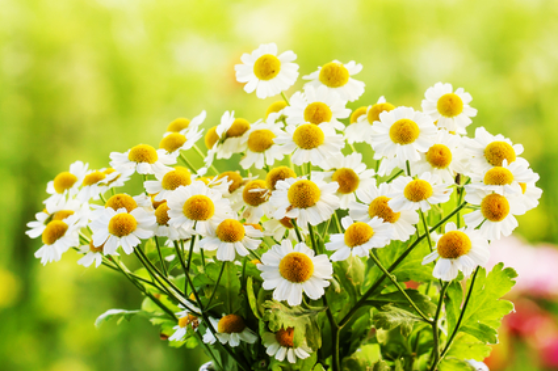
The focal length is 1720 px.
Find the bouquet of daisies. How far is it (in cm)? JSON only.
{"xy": [309, 230], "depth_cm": 49.7}
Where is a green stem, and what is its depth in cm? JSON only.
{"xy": [390, 270], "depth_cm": 49.8}
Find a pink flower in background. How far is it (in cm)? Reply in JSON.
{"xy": [538, 269], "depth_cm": 111.7}
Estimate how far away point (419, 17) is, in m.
1.36
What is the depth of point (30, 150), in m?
1.25
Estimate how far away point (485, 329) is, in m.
0.51
